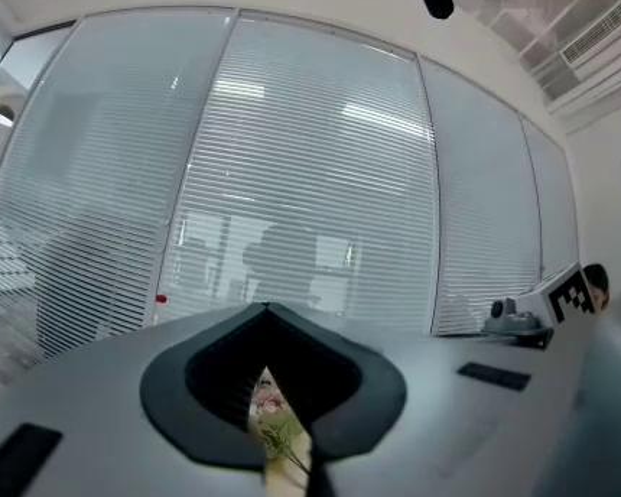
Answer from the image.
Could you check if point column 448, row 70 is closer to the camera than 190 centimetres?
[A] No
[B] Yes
B

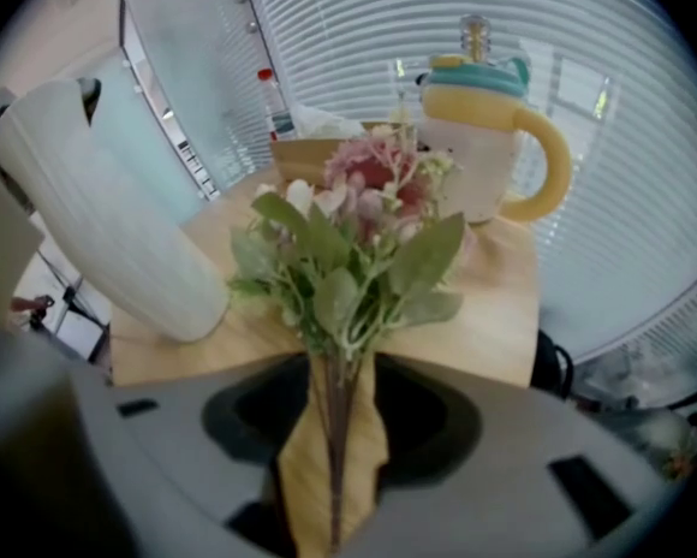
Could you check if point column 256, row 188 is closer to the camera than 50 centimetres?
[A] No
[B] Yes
B

